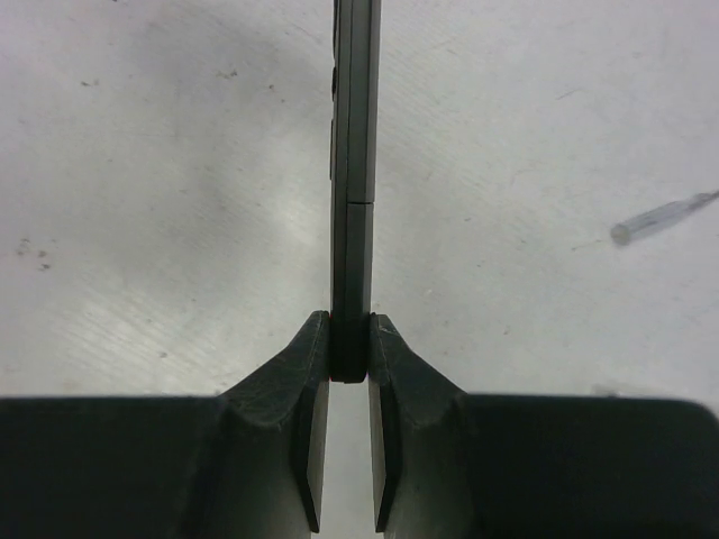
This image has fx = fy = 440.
camera to the surface at x=54, y=168 distance pls
I need it in millimeters. A rough figure will do. About 248 mm
How far off is the surface at x=465, y=24 from whoever took this picture? I need it in millimeters. A rough figure will do. About 283 mm
what is distance between the surface at x=425, y=88 and the surface at x=54, y=168
I need it in millimeters. A rough figure will do. About 223 mm
camera to the surface at x=132, y=409 distance pls
I need it in millimeters. A rough figure will do. About 33 mm
For this image, determine the depth of the surface at x=42, y=146. I need it in millimeters. A rough figure will do. About 249 mm
what's the real distance the surface at x=114, y=286 to the surface at x=162, y=115
I need it in millimeters. A rough figure will do. About 103 mm
